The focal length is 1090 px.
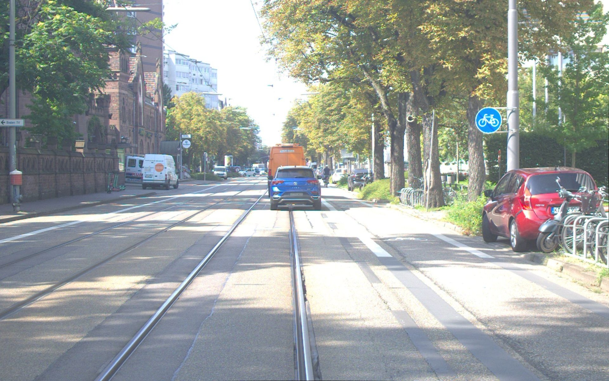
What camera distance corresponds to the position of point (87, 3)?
178 feet

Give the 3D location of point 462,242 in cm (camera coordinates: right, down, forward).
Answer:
(320, 110, 2174)

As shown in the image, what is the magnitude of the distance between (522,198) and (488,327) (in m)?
9.93

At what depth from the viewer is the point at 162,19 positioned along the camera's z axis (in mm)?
49117

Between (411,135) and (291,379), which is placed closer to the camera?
(291,379)

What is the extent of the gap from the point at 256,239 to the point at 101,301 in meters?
9.95

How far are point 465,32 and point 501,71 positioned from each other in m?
1.29

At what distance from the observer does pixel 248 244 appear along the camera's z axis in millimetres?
20448

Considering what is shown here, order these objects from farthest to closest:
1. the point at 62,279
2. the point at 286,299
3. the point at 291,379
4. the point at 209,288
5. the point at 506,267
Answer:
the point at 506,267 > the point at 62,279 > the point at 209,288 > the point at 286,299 > the point at 291,379

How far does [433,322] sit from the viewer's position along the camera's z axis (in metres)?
10.4

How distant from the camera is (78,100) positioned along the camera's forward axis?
5062 cm

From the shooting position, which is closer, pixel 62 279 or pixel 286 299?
pixel 286 299

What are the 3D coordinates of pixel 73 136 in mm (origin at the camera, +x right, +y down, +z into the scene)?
(-11564, -2537, 54900)

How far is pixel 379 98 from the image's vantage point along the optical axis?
197 ft

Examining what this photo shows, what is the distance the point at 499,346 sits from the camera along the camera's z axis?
931cm

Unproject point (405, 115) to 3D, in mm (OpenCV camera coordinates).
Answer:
(4784, -3283, 50422)

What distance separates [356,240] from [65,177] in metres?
31.8

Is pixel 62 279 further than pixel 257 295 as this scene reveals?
Yes

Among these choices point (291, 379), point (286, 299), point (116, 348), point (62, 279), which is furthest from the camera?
point (62, 279)

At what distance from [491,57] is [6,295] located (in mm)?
18413

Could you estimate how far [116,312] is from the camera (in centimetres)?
1117

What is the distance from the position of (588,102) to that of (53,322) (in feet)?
107

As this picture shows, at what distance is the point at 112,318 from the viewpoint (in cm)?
1071
